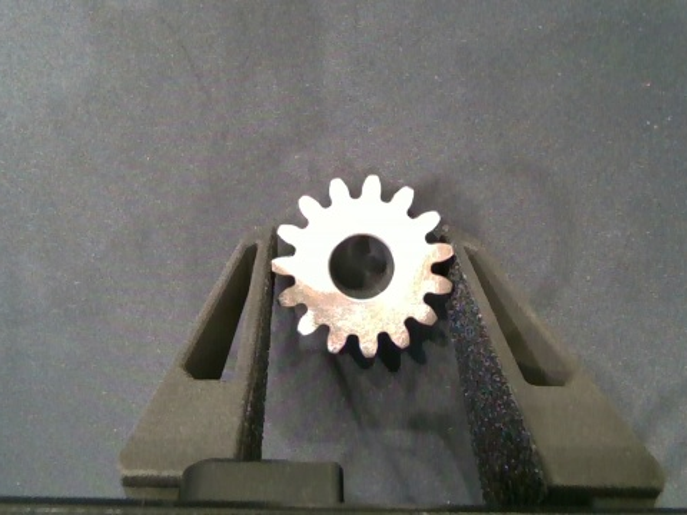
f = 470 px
1. Give a pixel on the dark mat, and its distance along the optical axis in metres.
column 75, row 172, 0.130 m
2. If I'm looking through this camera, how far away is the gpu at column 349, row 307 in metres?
not in frame
